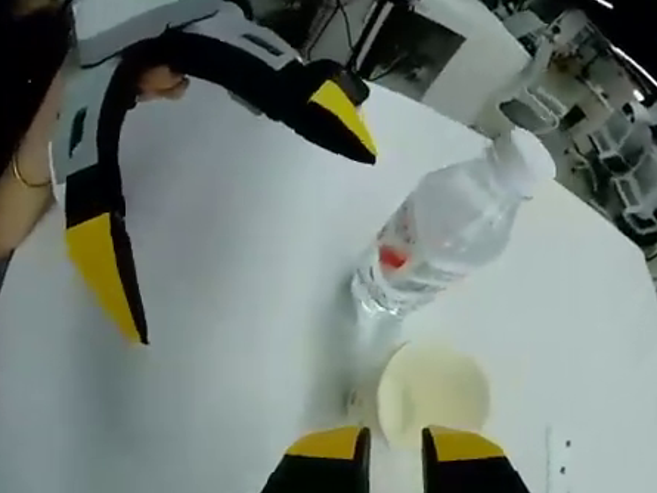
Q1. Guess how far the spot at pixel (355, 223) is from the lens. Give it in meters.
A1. 0.248

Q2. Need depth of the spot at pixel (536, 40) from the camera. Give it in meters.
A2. 1.212

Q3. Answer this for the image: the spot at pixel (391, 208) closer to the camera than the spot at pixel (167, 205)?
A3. no

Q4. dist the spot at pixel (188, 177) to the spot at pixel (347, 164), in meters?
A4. 0.133

